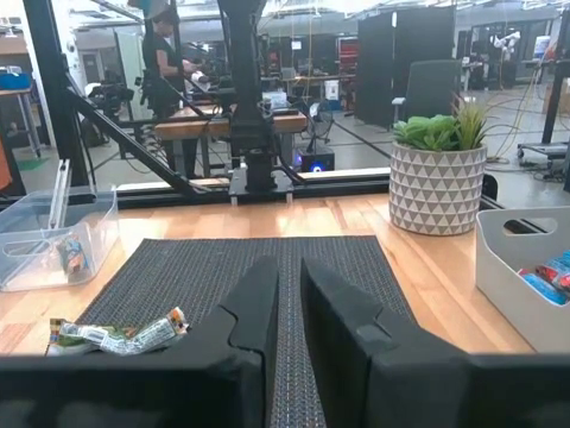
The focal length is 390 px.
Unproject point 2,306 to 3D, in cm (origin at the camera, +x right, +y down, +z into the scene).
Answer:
(-33.9, 11.1, 43.6)

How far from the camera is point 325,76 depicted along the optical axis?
14.568 ft

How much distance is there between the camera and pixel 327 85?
4.466 meters

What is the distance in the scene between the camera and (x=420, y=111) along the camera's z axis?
3.592 meters

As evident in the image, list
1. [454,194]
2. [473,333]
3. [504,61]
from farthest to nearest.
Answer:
[504,61], [454,194], [473,333]

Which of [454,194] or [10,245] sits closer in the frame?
[10,245]

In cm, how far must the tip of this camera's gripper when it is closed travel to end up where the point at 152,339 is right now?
29.4

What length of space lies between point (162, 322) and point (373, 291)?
235 mm

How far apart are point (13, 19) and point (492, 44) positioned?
16.266 ft

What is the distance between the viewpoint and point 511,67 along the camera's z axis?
428.5 cm

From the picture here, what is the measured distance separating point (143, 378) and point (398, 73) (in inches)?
183.42

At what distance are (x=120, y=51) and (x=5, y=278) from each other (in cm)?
336.7

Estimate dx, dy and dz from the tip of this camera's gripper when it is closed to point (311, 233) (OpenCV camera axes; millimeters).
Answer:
(38, 12, 496)

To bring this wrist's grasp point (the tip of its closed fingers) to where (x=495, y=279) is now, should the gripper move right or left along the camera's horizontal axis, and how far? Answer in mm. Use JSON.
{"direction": "right", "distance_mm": 209}

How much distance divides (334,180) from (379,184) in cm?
9.1

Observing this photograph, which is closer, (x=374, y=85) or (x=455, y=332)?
(x=455, y=332)

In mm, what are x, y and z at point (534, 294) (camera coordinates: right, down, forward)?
(211, 68, 340)

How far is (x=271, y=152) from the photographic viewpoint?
745mm

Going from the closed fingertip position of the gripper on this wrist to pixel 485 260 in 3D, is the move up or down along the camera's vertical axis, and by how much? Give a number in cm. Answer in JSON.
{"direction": "down", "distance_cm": 3.1}

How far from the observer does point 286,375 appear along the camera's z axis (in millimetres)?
330

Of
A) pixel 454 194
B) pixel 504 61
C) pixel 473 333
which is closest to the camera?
pixel 473 333

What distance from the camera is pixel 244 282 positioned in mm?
85

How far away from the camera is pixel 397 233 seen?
59.5 centimetres

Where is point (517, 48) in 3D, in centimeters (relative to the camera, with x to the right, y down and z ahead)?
(244.2, -174.8, 421.4)

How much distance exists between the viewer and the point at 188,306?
1.409 ft

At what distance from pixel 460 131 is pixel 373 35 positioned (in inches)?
163.58

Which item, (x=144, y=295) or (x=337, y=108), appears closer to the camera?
(x=144, y=295)
